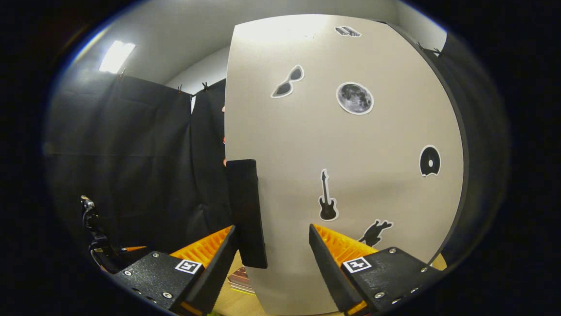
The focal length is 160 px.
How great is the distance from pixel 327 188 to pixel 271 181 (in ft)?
0.17

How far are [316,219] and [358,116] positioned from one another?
110 mm

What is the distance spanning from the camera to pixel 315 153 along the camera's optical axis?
0.432 feet

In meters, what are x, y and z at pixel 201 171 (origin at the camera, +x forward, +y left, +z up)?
(0.673, 0.375, -0.072)

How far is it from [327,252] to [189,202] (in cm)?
86.6

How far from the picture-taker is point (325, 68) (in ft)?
0.42

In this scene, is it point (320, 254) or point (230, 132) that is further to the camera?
point (230, 132)

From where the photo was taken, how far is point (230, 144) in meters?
0.15

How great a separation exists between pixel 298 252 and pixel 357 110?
0.17 metres

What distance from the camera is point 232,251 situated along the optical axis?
0.11 metres

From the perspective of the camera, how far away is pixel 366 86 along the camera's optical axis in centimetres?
11.7

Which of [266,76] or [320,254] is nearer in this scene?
[320,254]

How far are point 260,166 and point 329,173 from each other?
0.06 metres

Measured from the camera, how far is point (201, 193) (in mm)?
693

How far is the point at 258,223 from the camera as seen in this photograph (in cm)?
12.8

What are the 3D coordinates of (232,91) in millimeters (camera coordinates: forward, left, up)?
(154, 53, 84)

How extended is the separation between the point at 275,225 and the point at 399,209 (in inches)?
4.82

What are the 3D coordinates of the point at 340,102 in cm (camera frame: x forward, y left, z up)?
(12.5, -5.5, 5.6)

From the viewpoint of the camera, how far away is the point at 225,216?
681mm

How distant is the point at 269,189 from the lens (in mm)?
142
